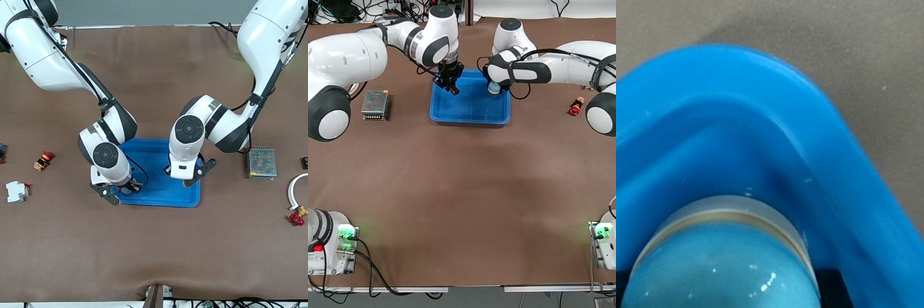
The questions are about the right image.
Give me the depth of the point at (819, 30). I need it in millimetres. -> About 143 mm.
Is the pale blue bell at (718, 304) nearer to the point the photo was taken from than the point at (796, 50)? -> Yep.
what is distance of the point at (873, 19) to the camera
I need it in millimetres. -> About 142 mm.
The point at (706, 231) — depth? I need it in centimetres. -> About 13.1 cm.
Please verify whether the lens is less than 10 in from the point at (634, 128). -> Yep.
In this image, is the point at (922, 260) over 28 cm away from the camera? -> Nope.
